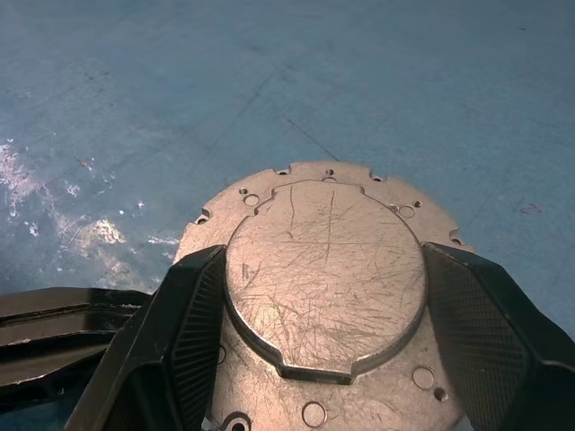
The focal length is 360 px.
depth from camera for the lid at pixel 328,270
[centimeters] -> approximately 9.4 centimeters
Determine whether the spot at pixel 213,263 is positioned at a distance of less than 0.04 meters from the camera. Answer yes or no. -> no
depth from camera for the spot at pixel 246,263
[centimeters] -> approximately 9.7 centimeters
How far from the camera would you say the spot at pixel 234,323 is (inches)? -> approximately 3.6 inches
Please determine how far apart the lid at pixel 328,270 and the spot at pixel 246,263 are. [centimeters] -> approximately 2.2 centimeters
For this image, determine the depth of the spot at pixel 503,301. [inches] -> approximately 2.7 inches
